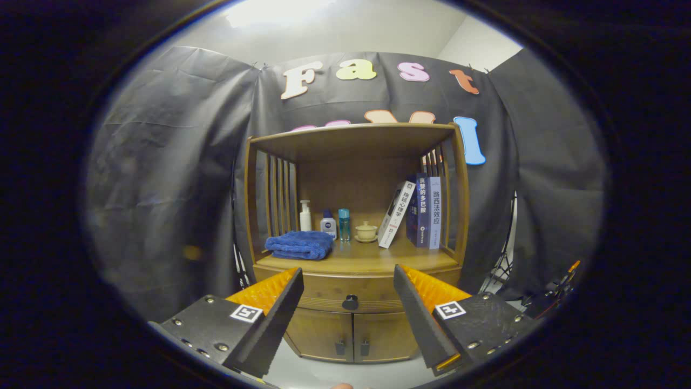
Between the lidded cup at (366, 231) and the wooden cabinet at (353, 329), the one more in the foreground is the wooden cabinet.
The picture puts the closed drawer at (324, 294) at a depth of 37 centimeters.
The distance from the camera to the folded blue towel at (298, 245) is 45 centimeters.
From where the picture was taken, the worktop at (372, 258) is about 46 centimeters away.
Between the surface at (341, 235) and the surface at (484, 259), the one that lies farther from the camera is the surface at (484, 259).
The range from the camera to the surface at (500, 195) is 71 centimeters.
The z-distance from the camera to the surface at (459, 306) is 6 centimeters.
